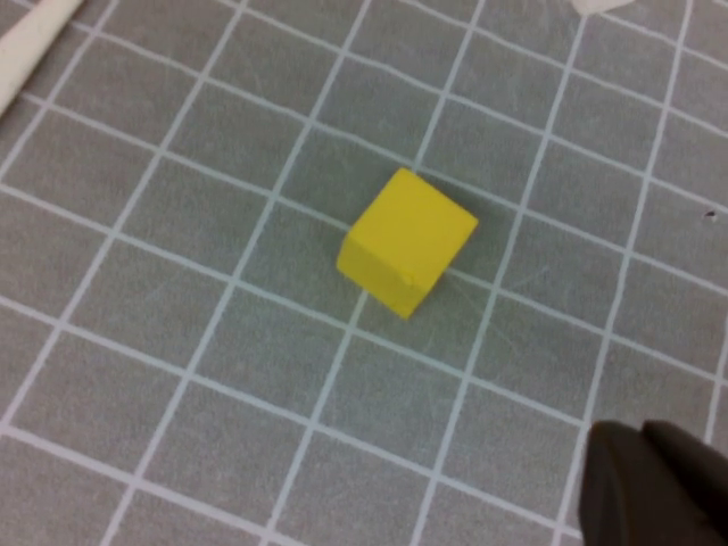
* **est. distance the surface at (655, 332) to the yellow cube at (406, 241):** 4.5 inches
